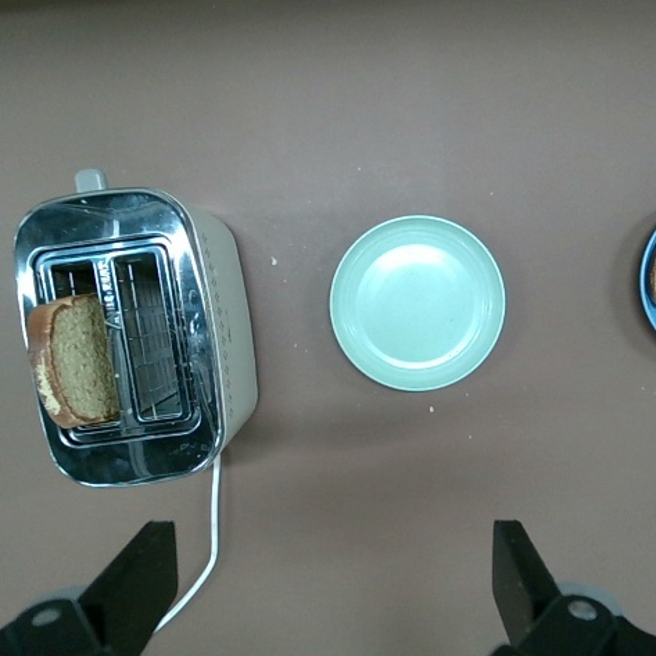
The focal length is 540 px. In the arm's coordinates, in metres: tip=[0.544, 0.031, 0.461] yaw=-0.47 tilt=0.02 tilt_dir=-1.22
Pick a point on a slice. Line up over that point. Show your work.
Slice: at (68, 350)
Where the gripper would land: (356, 343)
Error right in the image: about -0.222 m
Error up in the image: about 0.023 m
Image right, in the arm's axes = (cos(yaw), sin(yaw)) = (cos(-0.47), sin(-0.47)) = (0.892, -0.453)
Image up, in the arm's axes = (-sin(yaw), cos(yaw)) = (0.453, 0.892)
Move = error right * image right + error up * image up = -0.222 * (0.892, -0.453) + 0.023 * (0.453, 0.892) = (-0.188, 0.121) m
New position = tip + move = (0.544, 0.031) + (-0.188, 0.121) = (0.356, 0.152) m
Length of the move = sqrt((-0.188)^2 + 0.121^2) = 0.224 m
Lined up already (within 0.02 m)? 0.224 >= 0.02, so no
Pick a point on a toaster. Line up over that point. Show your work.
Toaster: at (158, 260)
Where the gripper would land: (356, 343)
Error right in the image: about -0.157 m
Error up in the image: about 0.093 m
Image right, in the arm's axes = (cos(yaw), sin(yaw)) = (cos(-0.47), sin(-0.47)) = (0.892, -0.453)
Image up, in the arm's axes = (-sin(yaw), cos(yaw)) = (0.453, 0.892)
Move = error right * image right + error up * image up = -0.157 * (0.892, -0.453) + 0.093 * (0.453, 0.892) = (-0.098, 0.154) m
New position = tip + move = (0.544, 0.031) + (-0.098, 0.154) = (0.446, 0.185) m
Length of the move = sqrt((-0.098)^2 + 0.154^2) = 0.183 m
Lined up already (within 0.02 m)? 0.183 >= 0.02, so no
